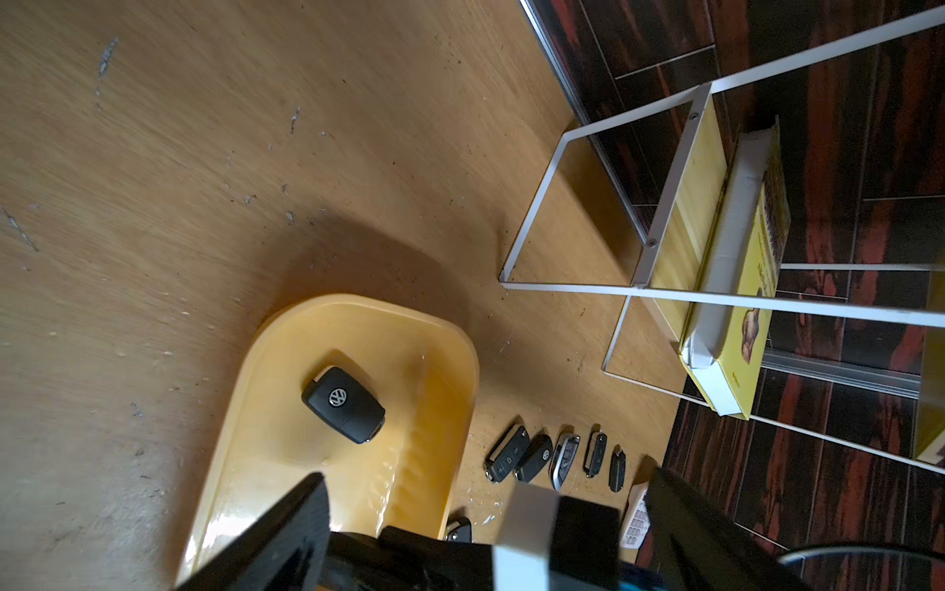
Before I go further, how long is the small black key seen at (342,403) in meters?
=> 0.067
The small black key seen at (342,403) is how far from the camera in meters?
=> 0.254
